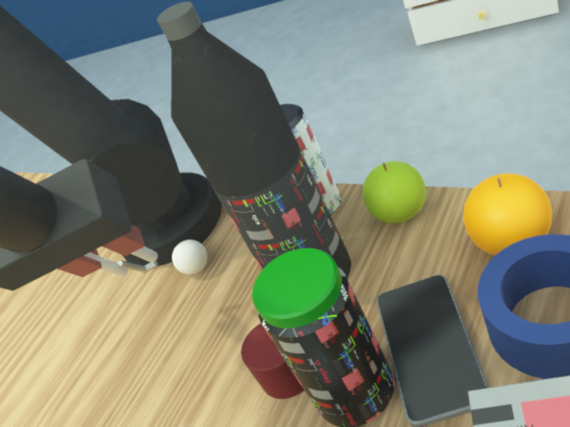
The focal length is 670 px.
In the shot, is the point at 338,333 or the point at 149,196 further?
the point at 149,196

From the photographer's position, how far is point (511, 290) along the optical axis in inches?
22.35

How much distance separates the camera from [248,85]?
53.7 cm

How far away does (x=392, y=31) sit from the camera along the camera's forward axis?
2.487 metres

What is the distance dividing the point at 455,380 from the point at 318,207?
199 millimetres

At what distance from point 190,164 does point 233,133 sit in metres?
1.817

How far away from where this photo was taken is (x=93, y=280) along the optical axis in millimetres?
845

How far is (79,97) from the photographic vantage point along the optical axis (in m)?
0.709

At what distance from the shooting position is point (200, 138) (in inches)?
21.53

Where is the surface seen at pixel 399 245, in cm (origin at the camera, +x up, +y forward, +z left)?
(-3.3, 68.8, -11.9)

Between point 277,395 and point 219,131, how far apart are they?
0.793 feet

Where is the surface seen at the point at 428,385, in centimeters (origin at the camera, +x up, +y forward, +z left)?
(-14.2, 54.8, -11.9)

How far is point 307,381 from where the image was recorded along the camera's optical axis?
0.516 m

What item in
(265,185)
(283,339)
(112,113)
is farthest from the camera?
(112,113)

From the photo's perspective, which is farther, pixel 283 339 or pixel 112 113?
pixel 112 113

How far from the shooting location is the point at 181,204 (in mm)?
815

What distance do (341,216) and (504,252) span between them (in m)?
0.229
